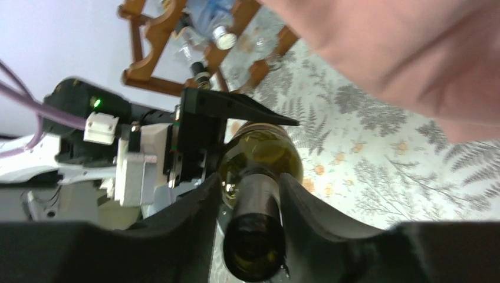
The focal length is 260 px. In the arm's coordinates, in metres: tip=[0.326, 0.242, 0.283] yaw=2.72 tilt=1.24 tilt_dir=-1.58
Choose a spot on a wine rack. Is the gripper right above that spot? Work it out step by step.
Wine rack: at (138, 78)
Going straight down, the gripper lands at: (417, 182)
Offset right in the picture ≈ -0.353 m
Offset up in the picture ≈ 0.194 m
Picture right, in the arm's axes = (cos(yaw), sin(yaw)) = (cos(2.72), sin(2.72)) = (-0.912, 0.409)
Picture up, in the arm's axes = (-sin(yaw), cos(yaw)) = (-0.409, -0.912)
Move = offset right × picture right + offset up × picture up = -0.353 × (-0.912, 0.409) + 0.194 × (-0.409, -0.912) = (0.243, -0.321) m
New position = tip + move = (0.326, 0.242) + (0.243, -0.321) = (0.569, -0.079) m
Distance to move = √(0.243² + (-0.321)²) = 0.403 m
Lined up (within 0.02 m)? 0.403 ≥ 0.02, so no
